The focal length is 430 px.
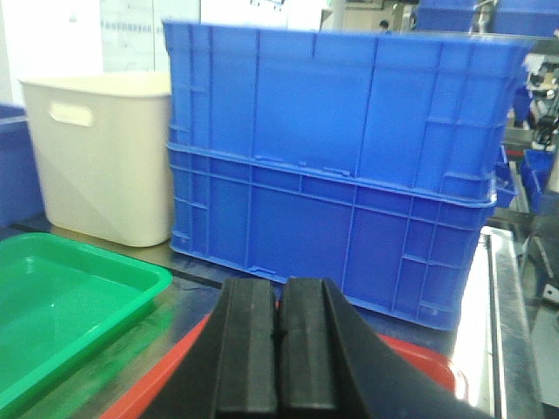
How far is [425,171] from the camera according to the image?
0.466 meters

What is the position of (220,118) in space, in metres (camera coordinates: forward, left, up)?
(0.551, 0.074, 0.100)

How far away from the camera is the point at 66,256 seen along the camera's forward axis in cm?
58.7

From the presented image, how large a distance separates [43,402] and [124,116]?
34.3 cm

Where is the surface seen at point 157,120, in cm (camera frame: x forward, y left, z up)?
(58.7, 16.4, 10.4)

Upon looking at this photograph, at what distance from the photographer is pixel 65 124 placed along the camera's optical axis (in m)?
0.608

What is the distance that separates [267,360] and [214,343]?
0.012 meters

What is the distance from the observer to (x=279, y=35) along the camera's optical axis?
1.593 ft

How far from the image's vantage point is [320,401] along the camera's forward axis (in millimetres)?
75

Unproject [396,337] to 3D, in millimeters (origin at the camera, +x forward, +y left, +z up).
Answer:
(492, -134, -160)

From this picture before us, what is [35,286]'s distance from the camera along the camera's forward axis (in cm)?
54.2

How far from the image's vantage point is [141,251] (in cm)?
64.5

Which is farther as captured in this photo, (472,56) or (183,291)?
(183,291)

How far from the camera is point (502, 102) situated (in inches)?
16.58

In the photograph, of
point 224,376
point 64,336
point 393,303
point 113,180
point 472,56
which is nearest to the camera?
point 224,376

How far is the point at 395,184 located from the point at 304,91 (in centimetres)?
14.8

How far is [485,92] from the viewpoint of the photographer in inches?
16.53

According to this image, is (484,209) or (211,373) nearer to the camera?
(211,373)

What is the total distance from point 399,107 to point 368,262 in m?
0.187

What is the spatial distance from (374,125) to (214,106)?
0.205 metres

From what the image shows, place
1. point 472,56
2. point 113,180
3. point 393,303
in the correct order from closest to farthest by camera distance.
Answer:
point 472,56 < point 393,303 < point 113,180

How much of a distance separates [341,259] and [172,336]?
0.714ft

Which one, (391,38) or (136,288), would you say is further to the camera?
(136,288)
